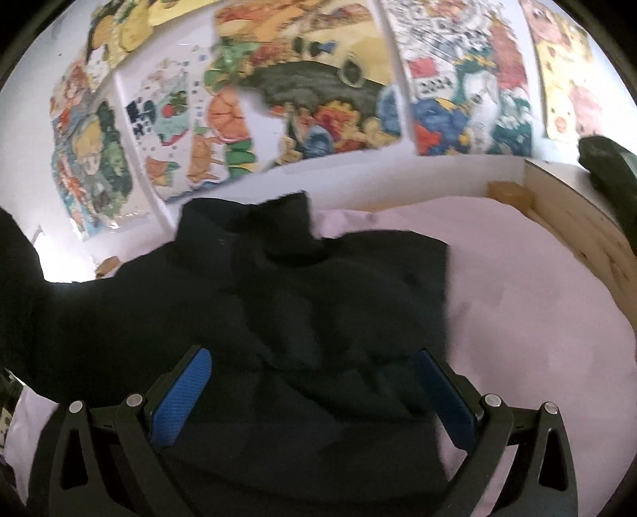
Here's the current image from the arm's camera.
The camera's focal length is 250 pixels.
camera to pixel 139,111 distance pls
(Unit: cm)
approximately 32.9 cm
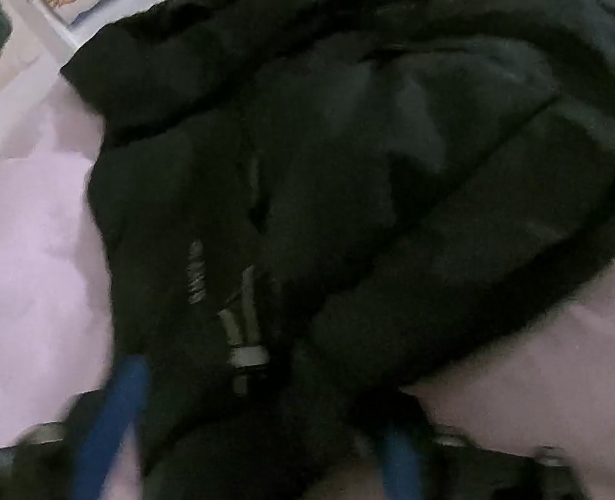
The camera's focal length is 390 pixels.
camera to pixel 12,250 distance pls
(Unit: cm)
approximately 22.4 cm
